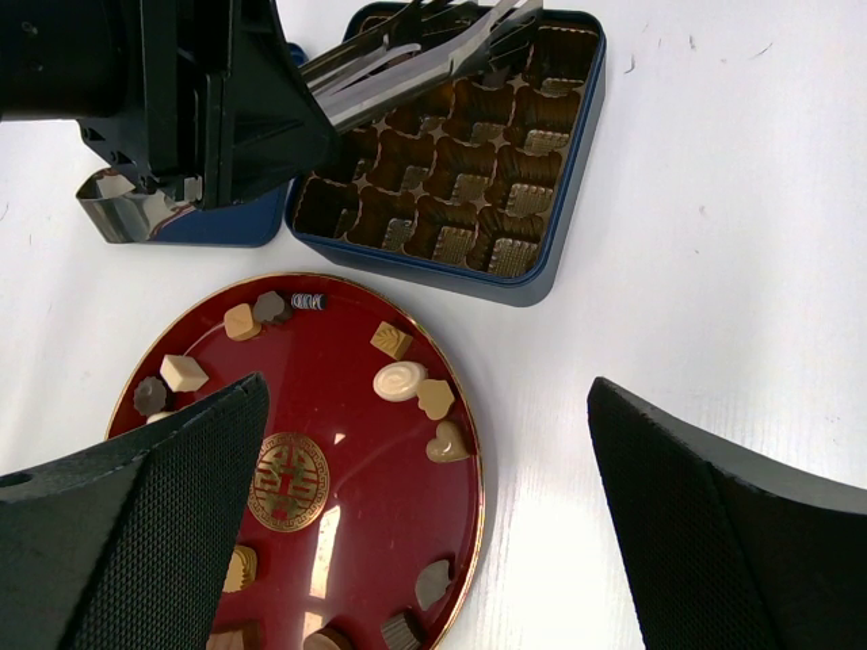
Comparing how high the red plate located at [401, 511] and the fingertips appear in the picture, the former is lower.
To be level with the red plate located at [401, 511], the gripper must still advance 4.9 cm.
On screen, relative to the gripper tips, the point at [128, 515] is lower.
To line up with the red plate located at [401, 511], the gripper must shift left.
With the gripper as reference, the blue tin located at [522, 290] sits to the right.
